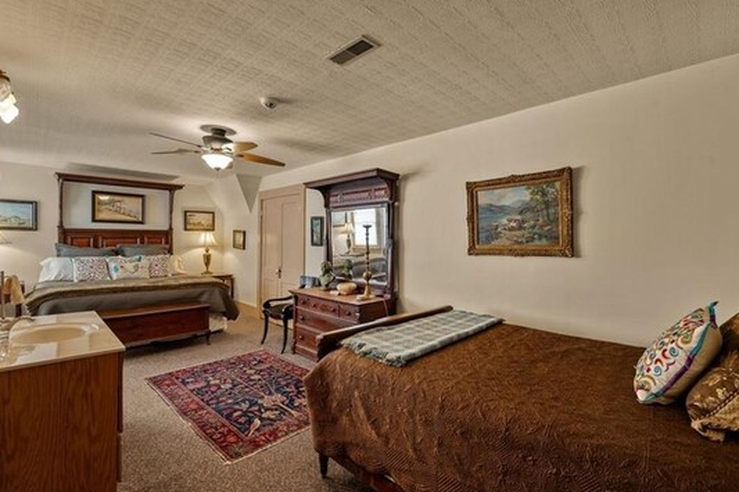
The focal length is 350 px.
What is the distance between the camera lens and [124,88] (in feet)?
8.62

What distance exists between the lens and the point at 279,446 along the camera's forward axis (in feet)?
7.79

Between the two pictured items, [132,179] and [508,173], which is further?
[132,179]

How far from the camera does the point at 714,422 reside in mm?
1094

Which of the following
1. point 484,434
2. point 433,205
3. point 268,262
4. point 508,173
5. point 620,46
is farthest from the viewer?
point 268,262

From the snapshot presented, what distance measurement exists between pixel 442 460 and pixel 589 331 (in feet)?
5.65

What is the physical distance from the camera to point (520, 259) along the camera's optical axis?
2.89 m

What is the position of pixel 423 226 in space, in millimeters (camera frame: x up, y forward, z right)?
(205, 3622, 572)

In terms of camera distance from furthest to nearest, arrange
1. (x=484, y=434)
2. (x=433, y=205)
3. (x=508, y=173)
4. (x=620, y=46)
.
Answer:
(x=433, y=205) → (x=508, y=173) → (x=620, y=46) → (x=484, y=434)

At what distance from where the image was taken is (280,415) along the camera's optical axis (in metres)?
2.78

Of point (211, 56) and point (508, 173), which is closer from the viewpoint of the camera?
point (211, 56)

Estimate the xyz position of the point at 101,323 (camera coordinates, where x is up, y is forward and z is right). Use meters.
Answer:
(-0.49, 2.33, -1.68)

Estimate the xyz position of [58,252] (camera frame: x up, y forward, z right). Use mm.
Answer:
(-93, 5352, -4449)

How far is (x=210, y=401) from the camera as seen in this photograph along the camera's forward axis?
3029 millimetres

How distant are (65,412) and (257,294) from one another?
15.0 ft

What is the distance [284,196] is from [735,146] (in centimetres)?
501

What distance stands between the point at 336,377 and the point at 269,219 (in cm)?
443

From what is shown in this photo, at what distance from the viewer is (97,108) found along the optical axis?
3.08 m

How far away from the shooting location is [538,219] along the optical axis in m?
2.77

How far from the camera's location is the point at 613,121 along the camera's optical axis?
7.87 ft

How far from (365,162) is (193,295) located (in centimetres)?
285

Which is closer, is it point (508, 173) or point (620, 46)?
point (620, 46)

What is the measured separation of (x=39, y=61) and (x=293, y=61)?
5.11ft
